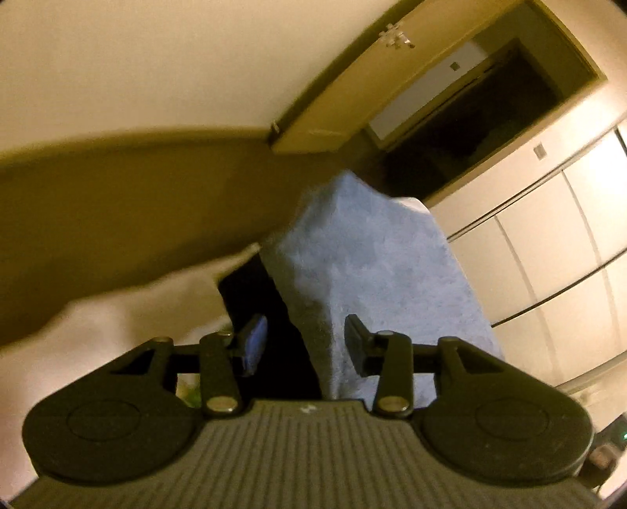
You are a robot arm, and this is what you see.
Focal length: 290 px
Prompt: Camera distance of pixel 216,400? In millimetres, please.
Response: 66 mm.

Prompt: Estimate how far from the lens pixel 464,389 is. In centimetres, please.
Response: 6.4 cm.

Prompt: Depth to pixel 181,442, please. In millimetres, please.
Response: 49 mm.

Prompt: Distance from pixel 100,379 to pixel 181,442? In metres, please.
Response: 0.034 m.

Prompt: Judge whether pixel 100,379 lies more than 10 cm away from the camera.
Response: No.

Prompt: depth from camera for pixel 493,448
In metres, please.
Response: 0.044 m.

